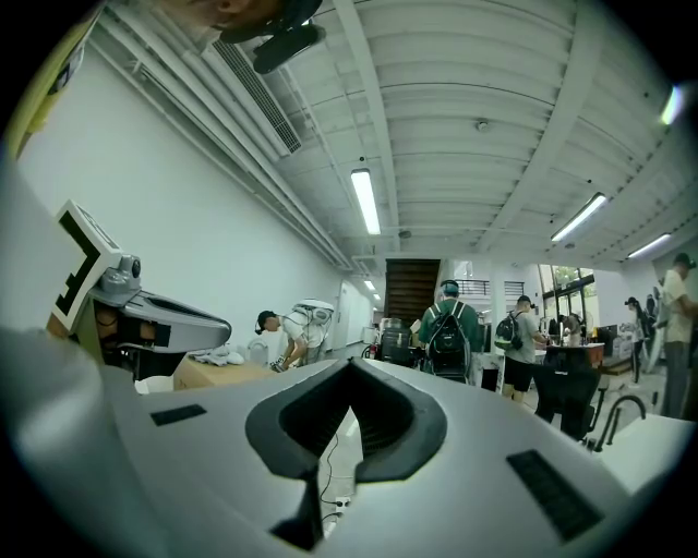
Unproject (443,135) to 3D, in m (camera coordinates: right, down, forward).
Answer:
(0.889, -1.367, 1.159)

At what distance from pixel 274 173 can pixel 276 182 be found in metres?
0.103

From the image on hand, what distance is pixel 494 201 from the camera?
1727 mm

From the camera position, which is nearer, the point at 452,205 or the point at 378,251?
the point at 452,205

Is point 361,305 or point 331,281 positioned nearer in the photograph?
point 331,281

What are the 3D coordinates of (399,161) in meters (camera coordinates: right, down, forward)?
(0.549, -1.299, 1.575)

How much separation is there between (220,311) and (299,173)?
189.6cm

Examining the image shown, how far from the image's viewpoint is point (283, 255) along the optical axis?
2.446 m

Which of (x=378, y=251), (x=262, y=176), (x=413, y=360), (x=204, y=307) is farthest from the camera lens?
(x=378, y=251)

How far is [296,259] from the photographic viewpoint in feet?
9.074

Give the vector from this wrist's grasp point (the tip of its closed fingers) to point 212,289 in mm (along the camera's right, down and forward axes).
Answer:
(-1403, 59, 1292)

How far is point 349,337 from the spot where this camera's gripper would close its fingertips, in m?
5.726

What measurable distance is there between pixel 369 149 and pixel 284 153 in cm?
88.4

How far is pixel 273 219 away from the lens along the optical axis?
7.246ft

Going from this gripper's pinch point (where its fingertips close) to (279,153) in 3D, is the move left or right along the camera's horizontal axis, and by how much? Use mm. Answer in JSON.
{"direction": "left", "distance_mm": 722}

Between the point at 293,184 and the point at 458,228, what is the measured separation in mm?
2439

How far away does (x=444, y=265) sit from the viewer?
11.492 feet

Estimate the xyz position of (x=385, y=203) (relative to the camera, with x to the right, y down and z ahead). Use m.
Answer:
(0.515, -1.101, 2.267)

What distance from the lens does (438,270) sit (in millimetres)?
3616

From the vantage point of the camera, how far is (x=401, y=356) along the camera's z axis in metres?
2.766

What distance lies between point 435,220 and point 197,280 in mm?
3246

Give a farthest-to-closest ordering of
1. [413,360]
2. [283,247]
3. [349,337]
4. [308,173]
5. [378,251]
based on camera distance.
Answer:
[349,337], [378,251], [413,360], [283,247], [308,173]

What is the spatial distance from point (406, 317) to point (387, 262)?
5.539 ft

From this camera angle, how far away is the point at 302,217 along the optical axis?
2334 millimetres

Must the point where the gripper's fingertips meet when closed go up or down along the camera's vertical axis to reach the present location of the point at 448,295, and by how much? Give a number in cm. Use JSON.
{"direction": "down", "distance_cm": 11.1}

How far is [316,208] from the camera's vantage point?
2584mm

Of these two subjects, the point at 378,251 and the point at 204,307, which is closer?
the point at 204,307
